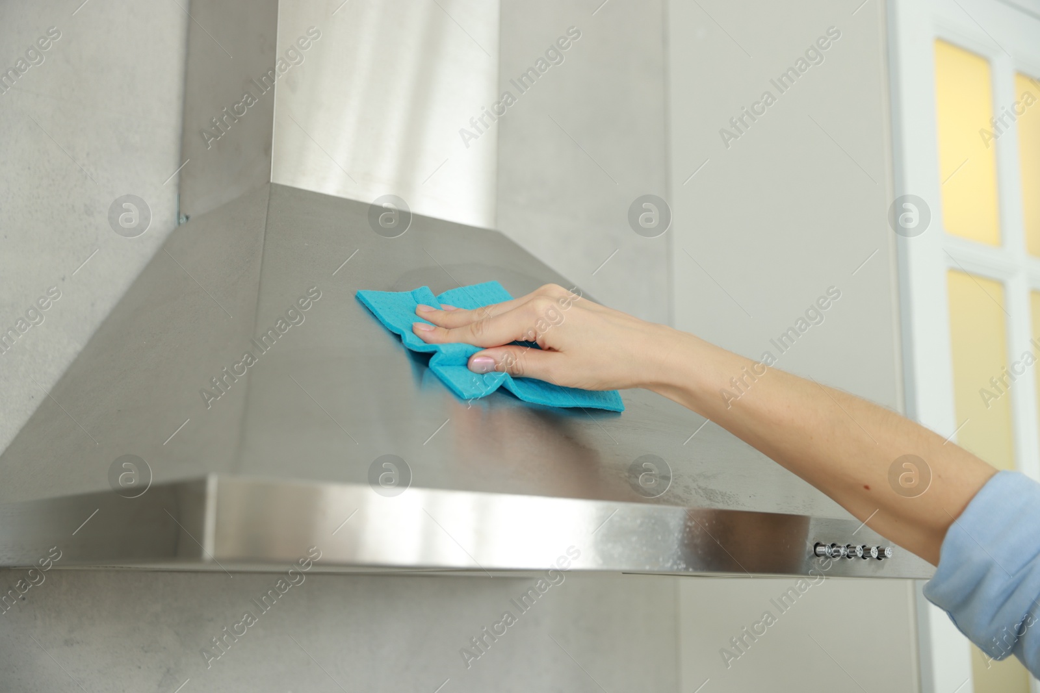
distance from camera to the folded microfiber rag located at column 460, row 354 (inches)? Use a full sentence. The image puts the folded microfiber rag located at column 460, row 354 at a depth of 27.2 inches.
Is distance camera to the yellow glass panel located at column 966, row 145 smaller than 80 inches? Yes.
Q: distance between the folded microfiber rag located at column 460, row 354 and the yellow glass panel located at column 966, row 145 (inches)? Use a full sentence. Between the folded microfiber rag located at column 460, row 354 and the yellow glass panel located at column 966, row 145, the distance is 27.3 inches.
How far off is the spot at column 995, row 228 from whoever took this picture (inches)? Use a full sentence. The spot at column 995, row 228 is at a depth of 44.9 inches.
I'm trying to tell which is farther from the camera, the spot at column 1029, row 193 or the spot at column 148, row 52. Use a full sentence. For the spot at column 1029, row 193 versus the spot at column 148, row 52, the deeper object is the spot at column 1029, row 193.
What's the depth to the spot at column 861, row 21 (inches)? Use a full sentence. From the lens, the spot at column 861, row 21 is about 44.2 inches away.
From the spot at column 995, row 228, how far is the spot at column 148, row 52 (inches)? Use a full sentence. The spot at column 995, row 228 and the spot at column 148, row 52 sit about 33.5 inches from each other.
